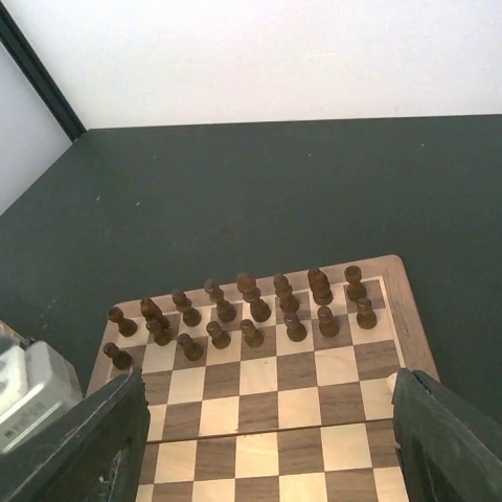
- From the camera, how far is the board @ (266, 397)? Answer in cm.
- I'd say 30.7 centimetres.
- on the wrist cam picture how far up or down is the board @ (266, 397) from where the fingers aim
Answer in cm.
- Should be 16.1 centimetres down.
